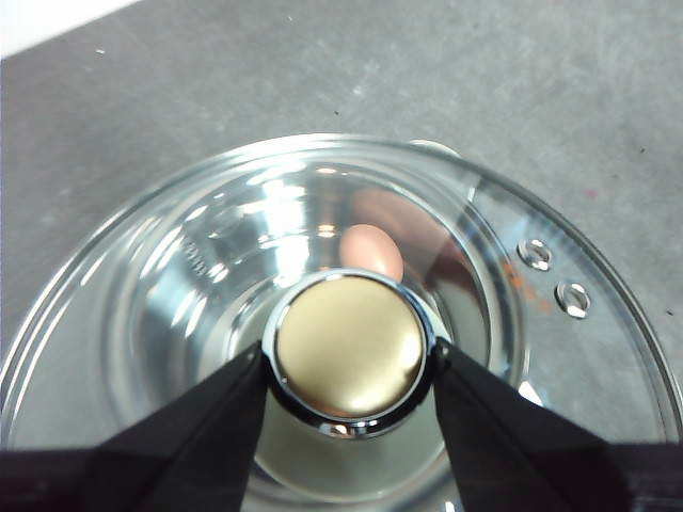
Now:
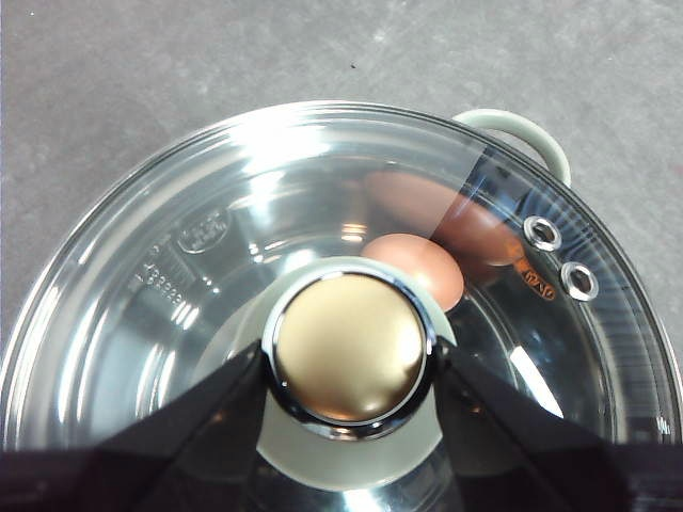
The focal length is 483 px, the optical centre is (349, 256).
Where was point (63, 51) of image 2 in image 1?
[112, 98]
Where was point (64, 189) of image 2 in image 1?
[112, 199]
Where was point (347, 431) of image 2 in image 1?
moved
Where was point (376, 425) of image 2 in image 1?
moved
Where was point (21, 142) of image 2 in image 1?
[79, 164]
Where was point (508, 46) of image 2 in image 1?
[457, 99]
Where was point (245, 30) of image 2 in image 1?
[254, 84]
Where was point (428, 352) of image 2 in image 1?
moved
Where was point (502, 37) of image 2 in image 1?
[452, 93]
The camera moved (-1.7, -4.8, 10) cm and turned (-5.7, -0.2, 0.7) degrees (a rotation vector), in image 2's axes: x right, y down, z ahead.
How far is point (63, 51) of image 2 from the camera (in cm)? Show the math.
Match in image 1: (112, 98)
Lens distortion: small
Corrected for the turn = (112, 98) rotated by (5.7, 0.2, -0.7) degrees = (103, 46)
Disparity in x = 103 − 63 = 40 px
Pixels from centre = 103 − 349 = -246 px
Depth = (focal length × move right − pixels from centre × move ahead) / disparity = (483 × (-1.7) − (-246) × 10) / 40 = (-821.1 − (-2460)) / 40 = 1638.9 / 40 = 41.0 cm
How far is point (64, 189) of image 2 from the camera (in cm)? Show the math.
Match in image 1: (112, 199)
Lens distortion: small
Corrected for the turn = (112, 199) rotated by (5.7, 0.2, -0.7) degrees = (109, 153)
Disparity in x = 109 − 64 = 45 px
Pixels from centre = 109 − 349 = -240 px
Depth = (focal length × move right − pixels from centre × move ahead) / disparity = (483 × (-1.7) − (-240) × 10) / 45 = (-821.1 − (-2400)) / 45 = 1578.9 / 45 = 35.1 cm
